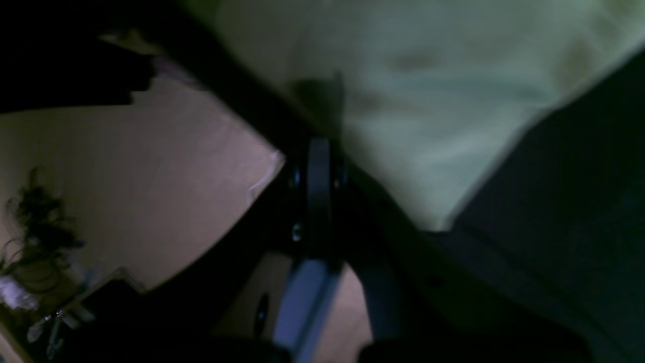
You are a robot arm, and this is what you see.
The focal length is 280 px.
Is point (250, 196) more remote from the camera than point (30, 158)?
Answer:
no
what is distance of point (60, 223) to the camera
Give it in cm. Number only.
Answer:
141
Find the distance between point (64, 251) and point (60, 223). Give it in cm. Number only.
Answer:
16
